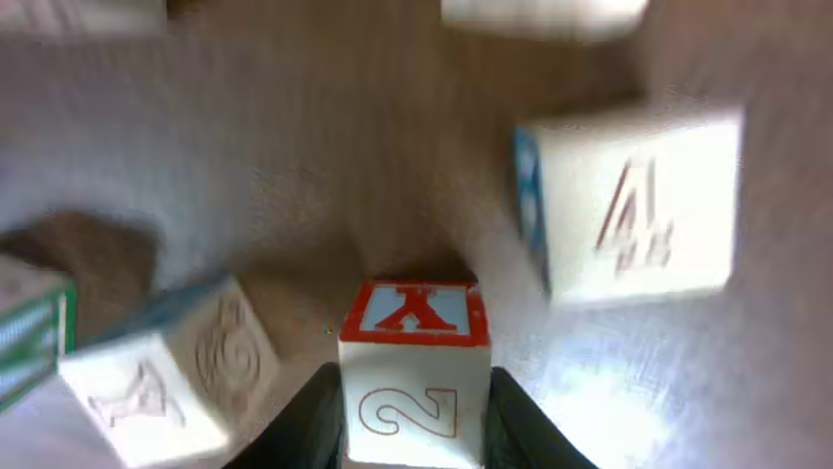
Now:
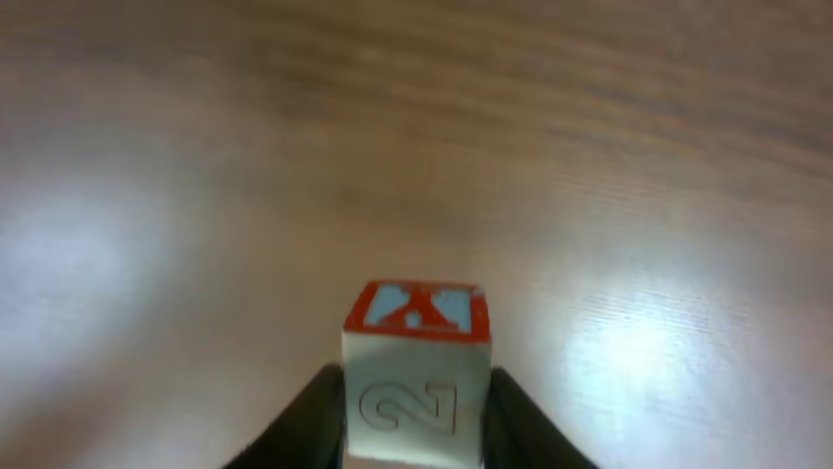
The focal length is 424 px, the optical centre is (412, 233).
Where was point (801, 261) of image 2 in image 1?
out of view
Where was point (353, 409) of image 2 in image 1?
moved
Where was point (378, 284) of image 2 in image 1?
on the gripper
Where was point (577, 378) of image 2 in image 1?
out of view
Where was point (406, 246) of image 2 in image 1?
out of view
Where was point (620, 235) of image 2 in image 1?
out of view
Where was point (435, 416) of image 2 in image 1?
moved
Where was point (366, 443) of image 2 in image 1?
moved
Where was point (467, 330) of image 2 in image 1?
on the gripper
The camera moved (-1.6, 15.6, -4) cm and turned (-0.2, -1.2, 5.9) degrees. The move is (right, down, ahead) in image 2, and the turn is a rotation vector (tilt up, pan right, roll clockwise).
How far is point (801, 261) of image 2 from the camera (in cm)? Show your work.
Same point in image 1: out of view, so can't triangulate
Depth by eye ≈ 19.3 cm
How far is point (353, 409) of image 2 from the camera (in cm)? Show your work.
Same point in image 1: it moved, so can't triangulate
Depth by eye ≈ 8.7 cm
